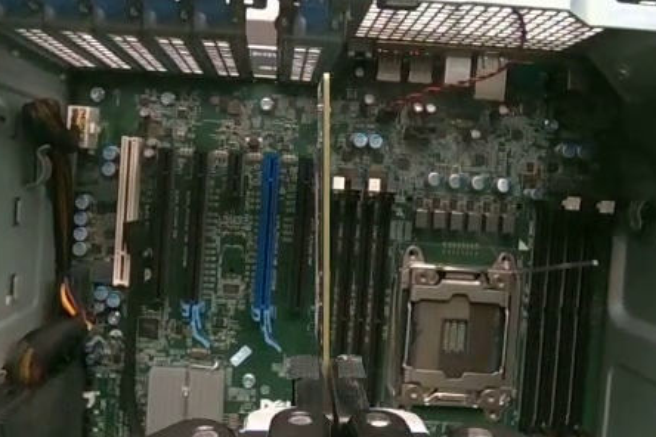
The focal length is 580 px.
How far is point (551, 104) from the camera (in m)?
0.348
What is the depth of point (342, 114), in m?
0.346
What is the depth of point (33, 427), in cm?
25.9
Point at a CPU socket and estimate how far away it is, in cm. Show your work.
Location: (455, 313)
Opposite edges: (448, 404), (459, 266)
Span in the image = √((459 − 448)² + (404 − 266)²) = 138 px
Real span ≈ 8.3 cm
Distance from the camera = focal length × real span / span in the image = 580 × 8.3 / 138 = 34.9 cm
